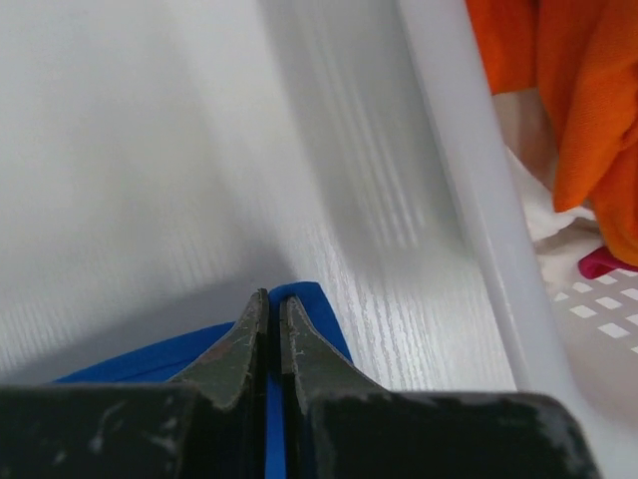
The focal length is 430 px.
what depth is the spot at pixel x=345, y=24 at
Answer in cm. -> 19.5
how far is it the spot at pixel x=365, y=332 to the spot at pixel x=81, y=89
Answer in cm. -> 17.1
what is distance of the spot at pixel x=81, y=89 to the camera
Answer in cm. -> 18.3
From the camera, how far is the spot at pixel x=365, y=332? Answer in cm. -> 20.8
